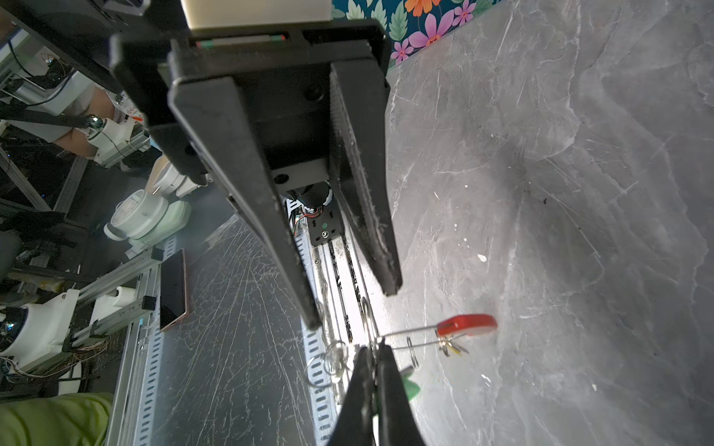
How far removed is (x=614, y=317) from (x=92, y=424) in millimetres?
945

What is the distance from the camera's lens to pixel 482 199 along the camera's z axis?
1.353 feet

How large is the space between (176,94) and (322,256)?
0.419m

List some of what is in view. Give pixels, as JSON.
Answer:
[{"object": "green tag", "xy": [411, 388]}, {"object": "keyring", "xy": [412, 352]}]

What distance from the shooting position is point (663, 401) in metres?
0.261

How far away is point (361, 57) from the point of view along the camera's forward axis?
99mm

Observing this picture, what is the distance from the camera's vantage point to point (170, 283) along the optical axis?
0.580 metres

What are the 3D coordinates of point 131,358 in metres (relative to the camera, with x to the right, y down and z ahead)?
(-0.536, 0.296, 0.552)

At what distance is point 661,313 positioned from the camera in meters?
0.286

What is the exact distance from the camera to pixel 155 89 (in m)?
0.087

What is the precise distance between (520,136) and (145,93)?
48.4 centimetres

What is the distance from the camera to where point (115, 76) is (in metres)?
0.079

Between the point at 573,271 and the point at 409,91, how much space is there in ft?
1.471

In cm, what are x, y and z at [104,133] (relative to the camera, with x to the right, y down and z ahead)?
(-99.5, -28.3, 92.3)

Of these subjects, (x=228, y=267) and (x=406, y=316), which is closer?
(x=406, y=316)

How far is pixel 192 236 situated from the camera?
2.069 feet

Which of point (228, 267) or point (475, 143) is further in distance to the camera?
point (228, 267)

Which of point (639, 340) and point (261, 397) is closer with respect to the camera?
point (639, 340)
